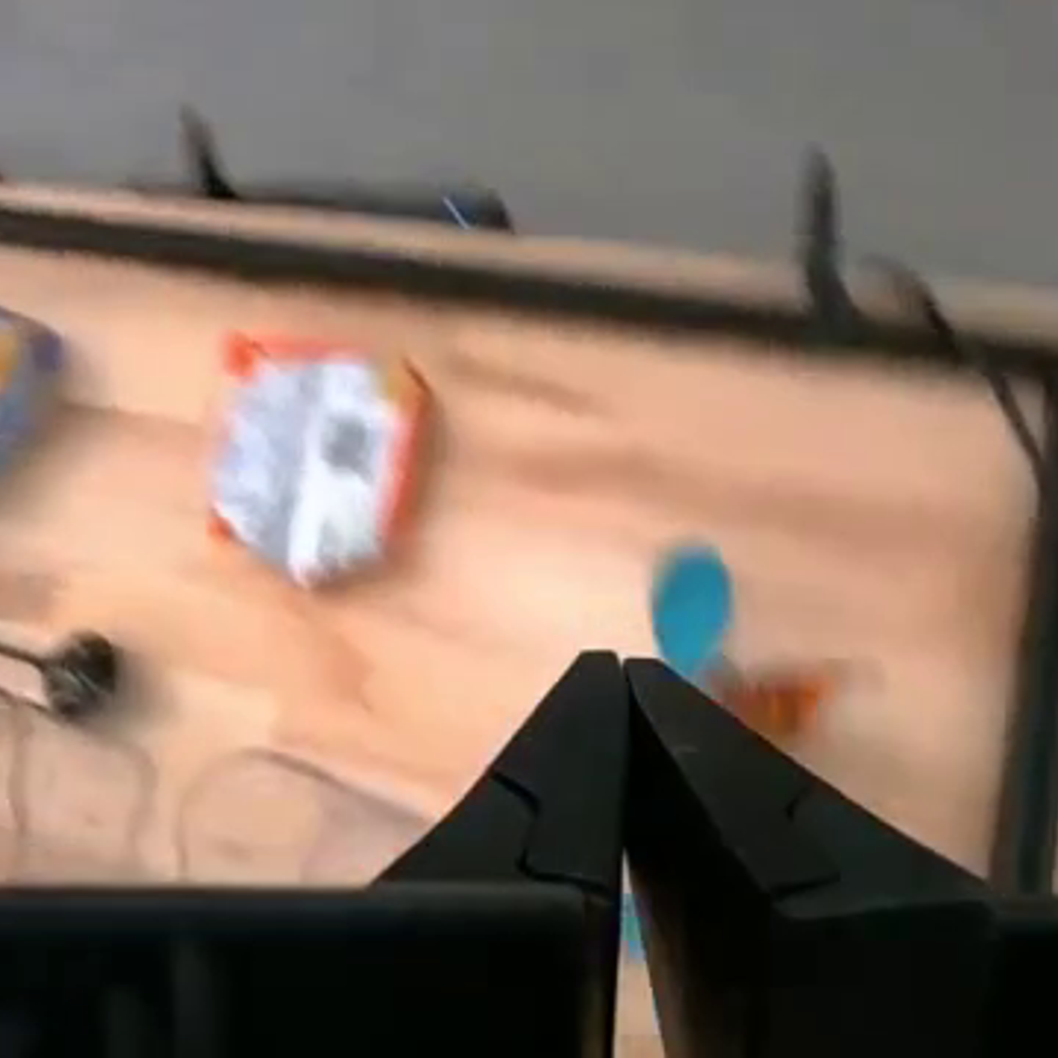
> For a 0.07 m opening, is the small food packet at column 321, row 415 narrow enough?
(A) Yes (B) No
B
> Give me the direct distance from the metal spoon at column 74, row 665 to the small food packet at column 321, row 415.
(A) 0.60 m (B) 0.40 m (C) 0.17 m (D) 0.26 m
C
